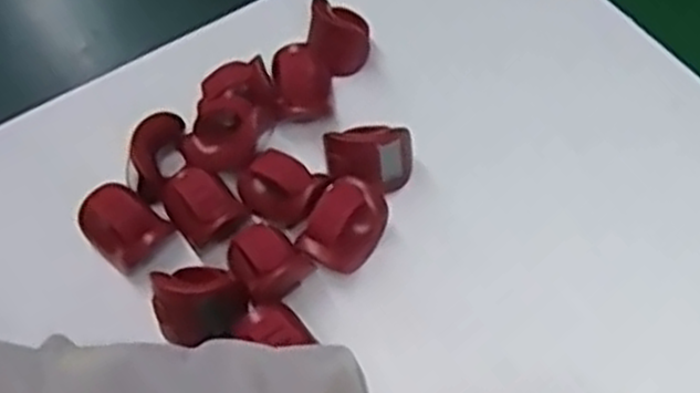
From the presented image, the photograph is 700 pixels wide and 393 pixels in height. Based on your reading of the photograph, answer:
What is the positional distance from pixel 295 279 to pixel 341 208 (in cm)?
3.5

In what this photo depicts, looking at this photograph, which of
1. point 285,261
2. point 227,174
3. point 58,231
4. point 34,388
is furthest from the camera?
point 58,231

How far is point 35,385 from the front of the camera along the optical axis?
11.48 inches

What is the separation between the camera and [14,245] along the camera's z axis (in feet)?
1.761

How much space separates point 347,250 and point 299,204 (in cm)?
2.9

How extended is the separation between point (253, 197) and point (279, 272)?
0.056 meters

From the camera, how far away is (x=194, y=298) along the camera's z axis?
36.0 cm

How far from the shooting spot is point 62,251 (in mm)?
555

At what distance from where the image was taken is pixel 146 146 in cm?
40.5

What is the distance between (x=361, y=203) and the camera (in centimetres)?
37.3

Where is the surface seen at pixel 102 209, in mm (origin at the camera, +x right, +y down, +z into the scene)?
(-110, 6, 394)

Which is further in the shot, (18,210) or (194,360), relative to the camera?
(18,210)

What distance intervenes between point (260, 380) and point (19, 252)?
30.6cm

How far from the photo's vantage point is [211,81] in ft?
1.377

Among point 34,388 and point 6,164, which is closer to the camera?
point 34,388

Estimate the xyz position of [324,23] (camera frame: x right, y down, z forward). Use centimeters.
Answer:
(-1.3, -8.6, 43.6)

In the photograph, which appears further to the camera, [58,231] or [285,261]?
[58,231]

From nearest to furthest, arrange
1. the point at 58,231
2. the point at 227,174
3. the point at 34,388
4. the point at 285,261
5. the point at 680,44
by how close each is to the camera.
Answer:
1. the point at 34,388
2. the point at 285,261
3. the point at 227,174
4. the point at 58,231
5. the point at 680,44

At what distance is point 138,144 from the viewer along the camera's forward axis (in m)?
0.402

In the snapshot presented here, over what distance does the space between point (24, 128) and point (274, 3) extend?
5.88 inches

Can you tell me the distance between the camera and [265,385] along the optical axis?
287mm

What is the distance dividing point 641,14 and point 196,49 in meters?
0.876

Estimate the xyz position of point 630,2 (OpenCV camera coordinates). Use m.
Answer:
(0.384, -0.265, 1.180)
